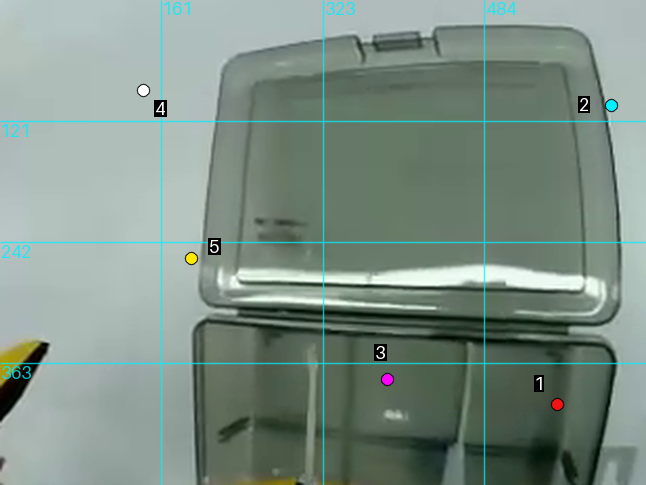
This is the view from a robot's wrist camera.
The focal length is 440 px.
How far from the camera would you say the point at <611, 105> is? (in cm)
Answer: The point at <611, 105> has a depth from the camera of 16.4 centimetres.
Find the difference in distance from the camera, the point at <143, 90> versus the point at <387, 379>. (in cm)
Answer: From the camera, the point at <143, 90> is more distant than the point at <387, 379> by 6.4 centimetres.
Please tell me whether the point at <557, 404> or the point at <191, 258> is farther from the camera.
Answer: Between the point at <557, 404> and the point at <191, 258>, the one lying at greater depth is the point at <191, 258>.
